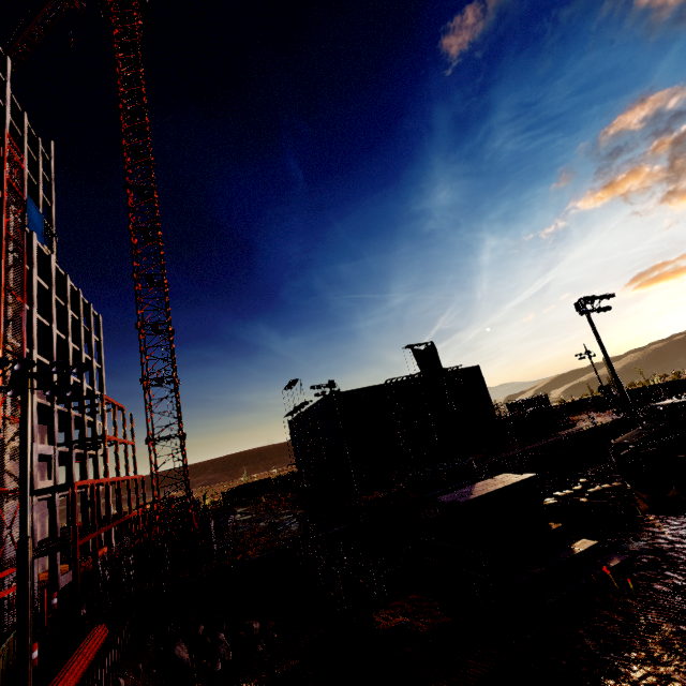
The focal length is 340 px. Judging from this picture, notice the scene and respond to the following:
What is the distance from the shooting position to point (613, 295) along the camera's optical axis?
22.3 meters

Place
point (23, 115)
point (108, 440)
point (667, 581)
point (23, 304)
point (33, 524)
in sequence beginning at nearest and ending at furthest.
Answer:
point (667, 581)
point (23, 304)
point (33, 524)
point (108, 440)
point (23, 115)

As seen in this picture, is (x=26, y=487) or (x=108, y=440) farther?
(x=108, y=440)

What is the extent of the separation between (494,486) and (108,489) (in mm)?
33645

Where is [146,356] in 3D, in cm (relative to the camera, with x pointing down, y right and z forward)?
(124, -1817, 3169)

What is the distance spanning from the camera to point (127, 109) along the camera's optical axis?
3684 cm

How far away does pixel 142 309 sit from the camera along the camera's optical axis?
32812mm

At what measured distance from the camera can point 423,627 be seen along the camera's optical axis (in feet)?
36.5

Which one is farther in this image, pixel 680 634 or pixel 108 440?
pixel 108 440

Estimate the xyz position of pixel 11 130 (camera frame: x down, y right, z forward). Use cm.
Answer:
(-2631, -4101, 4241)

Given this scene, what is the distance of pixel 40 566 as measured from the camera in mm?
34000

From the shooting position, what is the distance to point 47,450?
98.4 ft

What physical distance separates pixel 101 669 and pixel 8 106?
56839 mm

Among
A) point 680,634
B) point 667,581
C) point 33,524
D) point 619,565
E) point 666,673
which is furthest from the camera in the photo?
point 33,524

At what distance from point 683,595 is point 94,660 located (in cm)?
2170

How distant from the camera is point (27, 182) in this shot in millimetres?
45188

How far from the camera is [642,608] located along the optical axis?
9.52 m

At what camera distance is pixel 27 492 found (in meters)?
11.0

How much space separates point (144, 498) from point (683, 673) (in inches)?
2063

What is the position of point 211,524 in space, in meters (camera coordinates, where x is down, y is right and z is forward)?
(14.53, -10.50, 27.44)

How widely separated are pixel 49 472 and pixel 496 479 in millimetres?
36347

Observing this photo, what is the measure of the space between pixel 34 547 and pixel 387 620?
94.9 feet

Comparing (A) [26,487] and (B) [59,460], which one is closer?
(A) [26,487]
